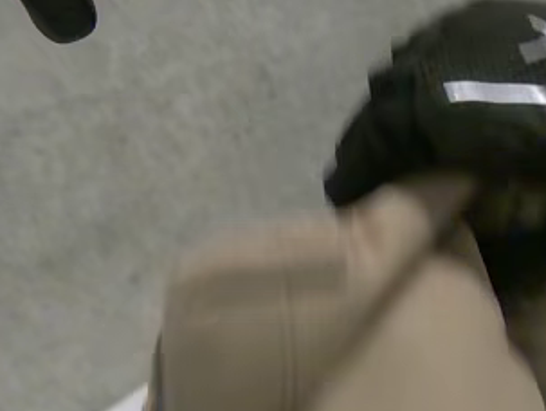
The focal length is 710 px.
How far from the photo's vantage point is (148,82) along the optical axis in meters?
0.811

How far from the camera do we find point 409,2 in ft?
4.100

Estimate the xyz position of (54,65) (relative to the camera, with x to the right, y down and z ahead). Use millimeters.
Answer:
(-218, -141, 729)

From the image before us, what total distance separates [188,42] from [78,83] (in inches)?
6.57

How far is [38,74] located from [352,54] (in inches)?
21.15

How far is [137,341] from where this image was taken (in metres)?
0.763

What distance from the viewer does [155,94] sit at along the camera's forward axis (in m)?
0.817

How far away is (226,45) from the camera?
90.4 centimetres

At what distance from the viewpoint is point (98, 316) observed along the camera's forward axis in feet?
2.405

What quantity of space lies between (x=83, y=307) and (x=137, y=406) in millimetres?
111

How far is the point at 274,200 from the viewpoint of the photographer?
0.939 m

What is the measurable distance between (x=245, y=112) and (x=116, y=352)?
345 mm

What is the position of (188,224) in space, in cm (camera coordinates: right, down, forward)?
(-9.6, 2.1, 82.9)

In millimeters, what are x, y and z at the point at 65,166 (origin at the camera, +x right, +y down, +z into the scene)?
(-205, -39, 725)

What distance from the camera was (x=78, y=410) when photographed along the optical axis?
2.315ft

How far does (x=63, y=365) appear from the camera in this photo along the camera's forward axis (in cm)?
70.0
